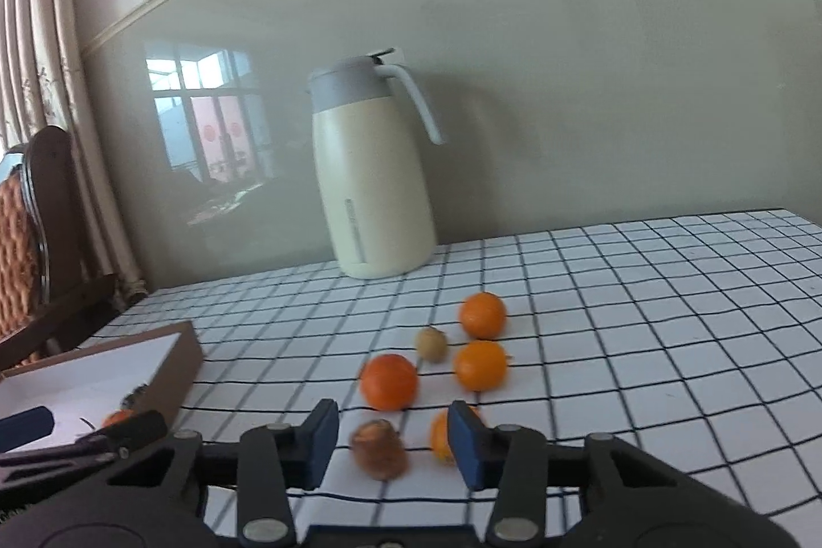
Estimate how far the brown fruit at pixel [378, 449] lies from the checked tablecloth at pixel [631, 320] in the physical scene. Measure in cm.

Roughly 23.4 cm.

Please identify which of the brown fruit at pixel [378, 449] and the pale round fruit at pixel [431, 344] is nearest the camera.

Pretty sure it's the brown fruit.

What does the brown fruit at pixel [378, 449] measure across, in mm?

About 28 mm.

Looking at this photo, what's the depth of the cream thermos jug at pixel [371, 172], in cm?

About 47.5 cm from the camera.

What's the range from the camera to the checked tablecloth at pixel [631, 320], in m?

0.312 m from the camera.

